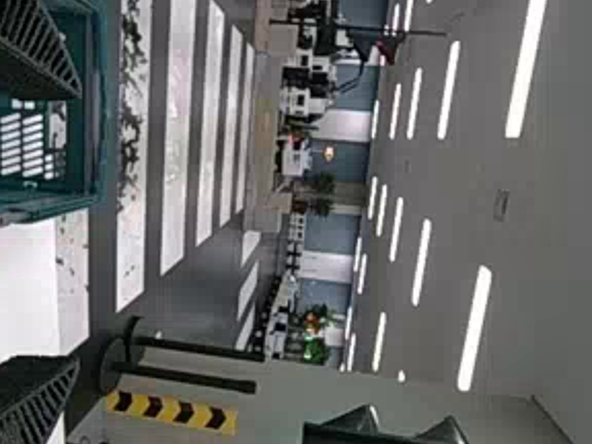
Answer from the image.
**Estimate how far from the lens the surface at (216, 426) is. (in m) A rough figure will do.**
2.45m

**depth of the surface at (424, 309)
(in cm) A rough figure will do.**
618cm

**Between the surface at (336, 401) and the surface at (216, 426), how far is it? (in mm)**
785mm

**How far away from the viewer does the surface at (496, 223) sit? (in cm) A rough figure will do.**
415cm

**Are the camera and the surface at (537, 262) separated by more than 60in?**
Yes

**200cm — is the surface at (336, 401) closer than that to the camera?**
No

